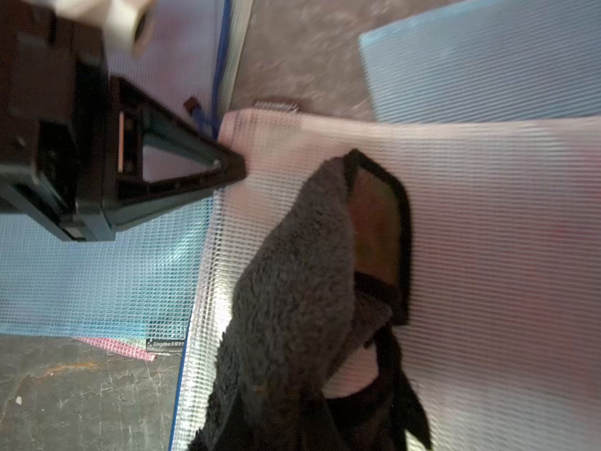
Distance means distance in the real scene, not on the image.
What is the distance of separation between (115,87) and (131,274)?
13.2 centimetres

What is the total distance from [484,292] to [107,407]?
0.884ft

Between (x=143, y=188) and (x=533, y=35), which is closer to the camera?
(x=143, y=188)

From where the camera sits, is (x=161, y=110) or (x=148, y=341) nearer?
(x=161, y=110)

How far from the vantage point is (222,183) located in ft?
0.505

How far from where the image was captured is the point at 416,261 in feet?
0.532

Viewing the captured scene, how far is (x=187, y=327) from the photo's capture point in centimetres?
17.7

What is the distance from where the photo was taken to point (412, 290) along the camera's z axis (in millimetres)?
160

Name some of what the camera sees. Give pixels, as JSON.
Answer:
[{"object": "dark cloth", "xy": [287, 280]}]

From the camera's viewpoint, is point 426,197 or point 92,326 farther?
point 92,326

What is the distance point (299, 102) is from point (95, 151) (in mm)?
139

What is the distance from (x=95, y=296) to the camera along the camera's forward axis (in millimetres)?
194

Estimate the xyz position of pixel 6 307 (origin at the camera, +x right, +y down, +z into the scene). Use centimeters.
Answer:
(-26.7, 7.0, 20.8)

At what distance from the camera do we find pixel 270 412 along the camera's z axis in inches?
2.48

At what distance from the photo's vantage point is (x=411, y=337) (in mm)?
156

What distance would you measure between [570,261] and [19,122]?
25.6cm

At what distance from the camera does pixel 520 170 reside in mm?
161

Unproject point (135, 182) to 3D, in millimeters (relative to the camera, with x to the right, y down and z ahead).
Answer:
(-81, -20, 117)
